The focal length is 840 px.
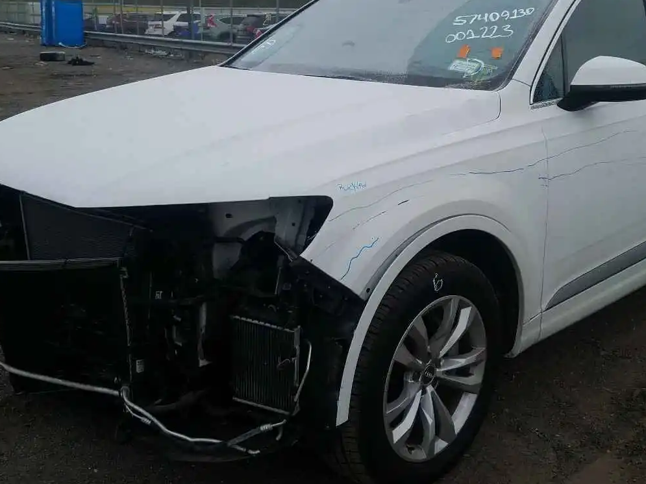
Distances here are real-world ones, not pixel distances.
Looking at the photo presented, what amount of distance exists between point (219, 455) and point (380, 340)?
59 centimetres

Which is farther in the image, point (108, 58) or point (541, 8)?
point (108, 58)

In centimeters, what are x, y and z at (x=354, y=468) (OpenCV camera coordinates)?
(10, 73, 276)

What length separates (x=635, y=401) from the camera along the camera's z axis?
3644 millimetres

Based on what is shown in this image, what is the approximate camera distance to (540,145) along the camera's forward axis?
3215 mm

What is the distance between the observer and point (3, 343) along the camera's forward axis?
3054 millimetres

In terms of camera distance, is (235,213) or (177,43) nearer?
(235,213)

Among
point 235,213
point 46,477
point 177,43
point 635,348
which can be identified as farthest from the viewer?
point 177,43

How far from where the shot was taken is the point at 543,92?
3324 mm

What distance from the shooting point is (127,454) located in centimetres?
332

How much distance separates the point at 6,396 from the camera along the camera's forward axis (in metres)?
3.77

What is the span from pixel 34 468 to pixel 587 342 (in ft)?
8.69

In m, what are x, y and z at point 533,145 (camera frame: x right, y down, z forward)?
(0.82, -0.37, 3.19)

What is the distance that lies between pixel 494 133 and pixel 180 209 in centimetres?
119

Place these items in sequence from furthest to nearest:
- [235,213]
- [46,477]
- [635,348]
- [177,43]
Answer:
[177,43] → [635,348] → [46,477] → [235,213]

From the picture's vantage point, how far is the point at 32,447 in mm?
3370

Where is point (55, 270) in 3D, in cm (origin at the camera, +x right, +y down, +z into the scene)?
(-86, 9, 279)

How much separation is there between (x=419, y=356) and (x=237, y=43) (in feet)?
65.5

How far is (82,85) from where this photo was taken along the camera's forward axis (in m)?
16.6

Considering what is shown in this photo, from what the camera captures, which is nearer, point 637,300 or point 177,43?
point 637,300

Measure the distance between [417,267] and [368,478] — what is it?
2.34 ft

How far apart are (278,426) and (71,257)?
41.4 inches

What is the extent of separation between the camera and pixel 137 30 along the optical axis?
106 ft
